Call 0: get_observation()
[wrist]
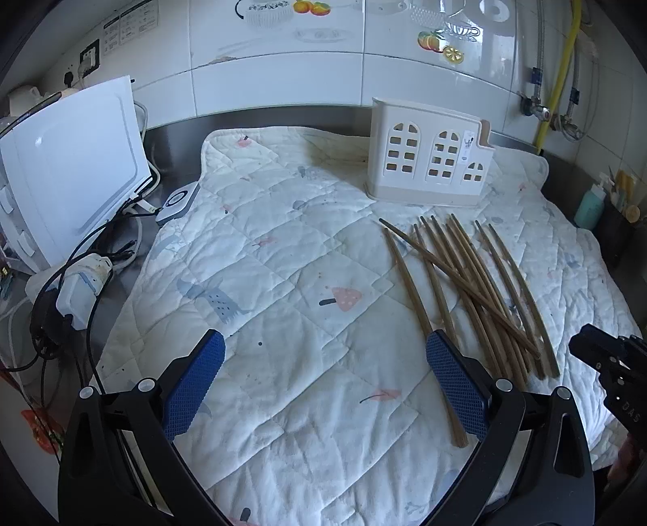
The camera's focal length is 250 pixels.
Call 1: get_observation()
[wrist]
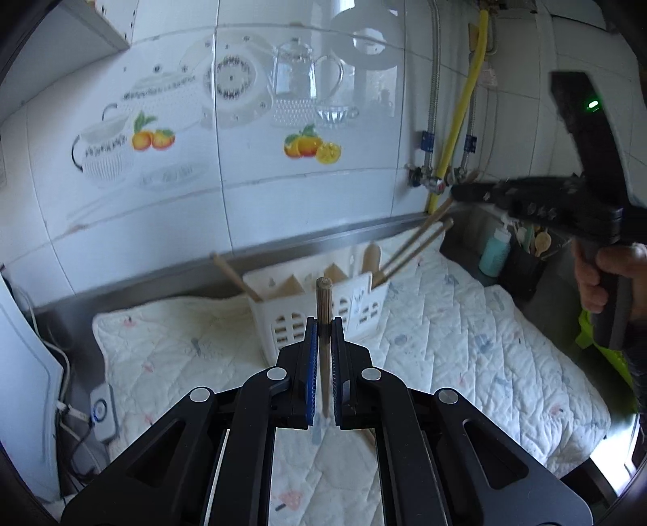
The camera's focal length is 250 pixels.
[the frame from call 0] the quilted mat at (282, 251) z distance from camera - 261 mm
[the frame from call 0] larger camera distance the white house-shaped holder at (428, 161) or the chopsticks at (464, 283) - The white house-shaped holder
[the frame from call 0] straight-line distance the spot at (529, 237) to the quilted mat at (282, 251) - 373 mm
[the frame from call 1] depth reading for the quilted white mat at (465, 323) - 406 mm
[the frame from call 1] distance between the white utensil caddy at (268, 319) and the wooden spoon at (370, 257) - 177 mm
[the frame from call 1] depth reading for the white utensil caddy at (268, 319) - 270 mm
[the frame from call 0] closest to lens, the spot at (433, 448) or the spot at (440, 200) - The spot at (433, 448)
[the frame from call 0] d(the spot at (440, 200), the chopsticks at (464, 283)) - 165 mm
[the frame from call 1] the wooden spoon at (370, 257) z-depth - 367 mm
